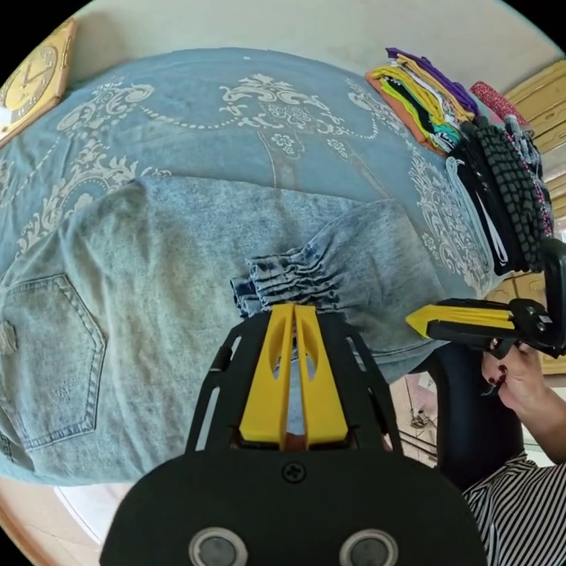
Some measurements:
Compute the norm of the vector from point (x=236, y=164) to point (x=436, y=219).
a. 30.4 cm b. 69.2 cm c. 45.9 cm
c. 45.9 cm
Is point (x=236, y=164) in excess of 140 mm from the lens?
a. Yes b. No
a. Yes
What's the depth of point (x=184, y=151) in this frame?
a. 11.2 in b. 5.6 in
a. 11.2 in
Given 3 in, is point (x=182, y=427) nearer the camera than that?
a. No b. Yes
a. No
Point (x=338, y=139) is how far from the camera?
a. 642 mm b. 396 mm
b. 396 mm
